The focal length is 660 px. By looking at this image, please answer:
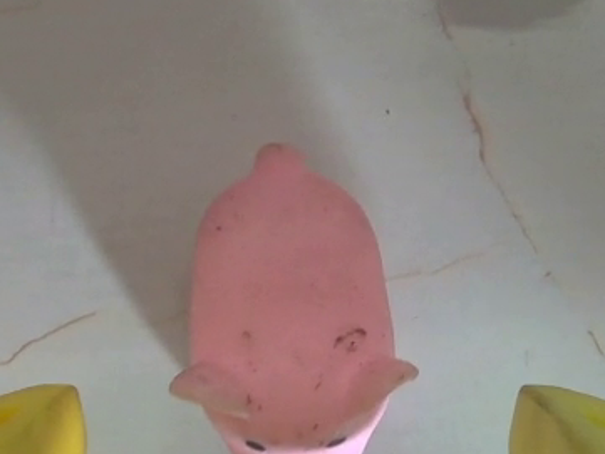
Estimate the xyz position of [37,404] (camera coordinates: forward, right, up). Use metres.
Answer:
(0.084, -0.033, -0.022)

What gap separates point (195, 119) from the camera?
0.401 ft

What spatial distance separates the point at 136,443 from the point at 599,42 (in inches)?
4.40

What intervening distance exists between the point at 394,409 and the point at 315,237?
0.125 feet

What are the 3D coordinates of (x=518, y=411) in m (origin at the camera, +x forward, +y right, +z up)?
(0.094, 0.030, -0.026)

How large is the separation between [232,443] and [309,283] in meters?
0.026

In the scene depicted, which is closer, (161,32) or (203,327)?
(203,327)

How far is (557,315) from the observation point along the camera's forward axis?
11.7 centimetres

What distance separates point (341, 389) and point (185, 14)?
0.253ft

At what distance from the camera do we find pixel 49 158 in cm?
12.1

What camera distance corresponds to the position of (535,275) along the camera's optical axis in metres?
0.118

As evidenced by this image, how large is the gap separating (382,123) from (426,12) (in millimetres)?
24

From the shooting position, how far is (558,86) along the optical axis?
123 mm

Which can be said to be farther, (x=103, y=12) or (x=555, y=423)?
(x=103, y=12)

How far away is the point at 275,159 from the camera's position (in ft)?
0.337

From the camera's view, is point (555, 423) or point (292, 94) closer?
point (555, 423)

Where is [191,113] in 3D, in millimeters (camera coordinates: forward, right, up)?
(122, -21, 21)

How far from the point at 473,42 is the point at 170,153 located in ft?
0.200

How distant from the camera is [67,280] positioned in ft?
0.388

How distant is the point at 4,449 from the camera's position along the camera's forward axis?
73mm

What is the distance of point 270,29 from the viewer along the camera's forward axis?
0.124m
